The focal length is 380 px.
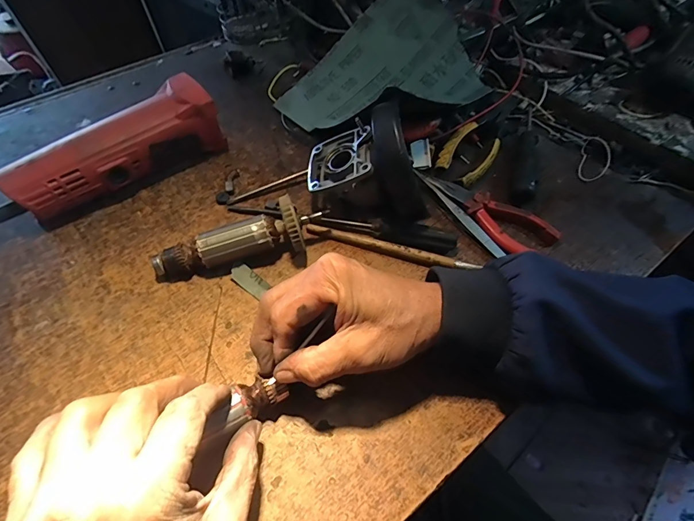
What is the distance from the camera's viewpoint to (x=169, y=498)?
16.5cm

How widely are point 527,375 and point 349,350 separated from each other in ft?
0.39

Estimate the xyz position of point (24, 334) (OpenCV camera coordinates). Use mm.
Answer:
(-259, 60, 305)

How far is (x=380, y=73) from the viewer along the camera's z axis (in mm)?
478

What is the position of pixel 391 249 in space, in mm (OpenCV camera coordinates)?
(41, -10, 352)

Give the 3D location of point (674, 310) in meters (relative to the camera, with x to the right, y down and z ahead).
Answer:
(0.208, 0.032, 0.241)

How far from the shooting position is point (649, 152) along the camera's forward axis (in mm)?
426

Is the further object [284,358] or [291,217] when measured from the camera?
[291,217]

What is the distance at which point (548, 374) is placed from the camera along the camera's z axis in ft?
0.80

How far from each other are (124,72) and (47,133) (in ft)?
0.54

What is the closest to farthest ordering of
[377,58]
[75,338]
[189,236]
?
[75,338]
[189,236]
[377,58]

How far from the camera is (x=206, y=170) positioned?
0.42 metres

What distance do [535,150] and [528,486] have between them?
0.91m

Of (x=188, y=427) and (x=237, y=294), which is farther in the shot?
(x=237, y=294)

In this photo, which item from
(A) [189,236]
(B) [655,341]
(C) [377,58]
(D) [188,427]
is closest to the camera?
(D) [188,427]

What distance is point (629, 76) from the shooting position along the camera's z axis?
470mm

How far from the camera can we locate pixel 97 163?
0.35m

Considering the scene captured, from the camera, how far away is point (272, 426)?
271 millimetres

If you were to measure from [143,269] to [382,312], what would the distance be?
231mm

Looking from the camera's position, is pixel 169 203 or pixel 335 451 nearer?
pixel 335 451

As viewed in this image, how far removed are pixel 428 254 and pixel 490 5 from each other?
1.334 feet

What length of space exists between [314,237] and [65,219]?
0.24 metres

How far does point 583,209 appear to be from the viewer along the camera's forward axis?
1.314ft
